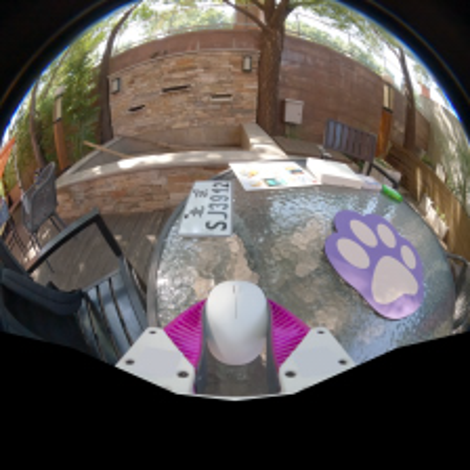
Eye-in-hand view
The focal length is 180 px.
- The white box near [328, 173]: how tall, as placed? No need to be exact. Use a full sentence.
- As it sits, the white box near [328, 173] is 1 inch tall.
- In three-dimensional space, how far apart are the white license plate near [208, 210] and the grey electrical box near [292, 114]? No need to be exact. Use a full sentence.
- The distance from the white license plate near [208, 210] to the grey electrical box near [292, 114] is 125 inches.
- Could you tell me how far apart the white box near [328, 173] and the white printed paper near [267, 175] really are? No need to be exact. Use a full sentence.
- The segment joining the white box near [328, 173] and the white printed paper near [267, 175] has a length of 7 inches.
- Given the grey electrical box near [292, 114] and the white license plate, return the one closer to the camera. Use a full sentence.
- Comparing how far the grey electrical box near [292, 114] and the white license plate are from the camera, the nearer is the white license plate.
